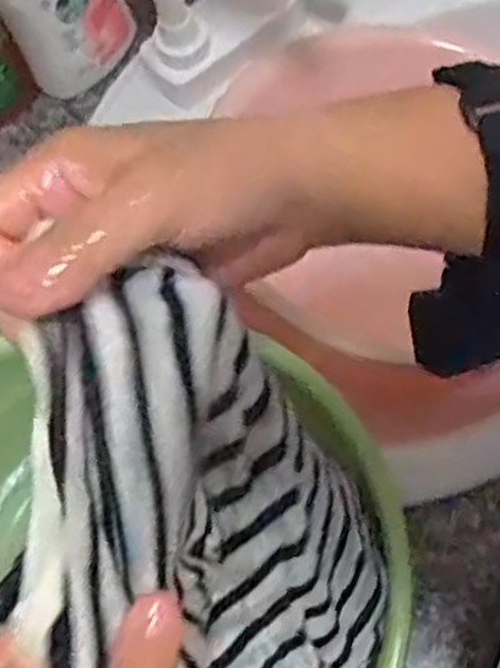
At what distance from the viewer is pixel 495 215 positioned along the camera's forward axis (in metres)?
0.303

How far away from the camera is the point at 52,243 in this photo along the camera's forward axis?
0.246 metres

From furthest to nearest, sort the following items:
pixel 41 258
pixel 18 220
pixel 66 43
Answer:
pixel 66 43
pixel 18 220
pixel 41 258

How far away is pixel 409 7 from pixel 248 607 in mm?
535

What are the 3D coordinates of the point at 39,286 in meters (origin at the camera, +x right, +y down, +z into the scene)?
(-0.059, -0.013, 0.248)

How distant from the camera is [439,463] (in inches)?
22.28

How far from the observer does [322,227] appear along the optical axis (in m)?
0.303

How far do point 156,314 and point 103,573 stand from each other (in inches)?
3.40

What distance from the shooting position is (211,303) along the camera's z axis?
302 millimetres

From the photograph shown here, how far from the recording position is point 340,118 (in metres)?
0.286

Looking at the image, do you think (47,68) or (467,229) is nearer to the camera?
(467,229)

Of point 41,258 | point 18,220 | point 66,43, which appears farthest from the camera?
point 66,43

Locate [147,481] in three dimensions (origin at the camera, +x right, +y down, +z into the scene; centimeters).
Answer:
(-3.3, 5.0, 28.7)

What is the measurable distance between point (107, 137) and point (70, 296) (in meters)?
0.057

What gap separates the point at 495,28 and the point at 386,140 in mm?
478

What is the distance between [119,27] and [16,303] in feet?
1.619

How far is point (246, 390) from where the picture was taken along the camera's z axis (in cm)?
32.1

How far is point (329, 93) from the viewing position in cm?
70.0

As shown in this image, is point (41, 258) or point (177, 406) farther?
point (177, 406)

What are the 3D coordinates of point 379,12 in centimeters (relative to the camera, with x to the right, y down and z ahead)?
(11.2, -27.4, 71.0)

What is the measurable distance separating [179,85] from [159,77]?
0.70 inches

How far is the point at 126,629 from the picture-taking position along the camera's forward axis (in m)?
0.279

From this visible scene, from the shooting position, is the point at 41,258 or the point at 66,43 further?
the point at 66,43
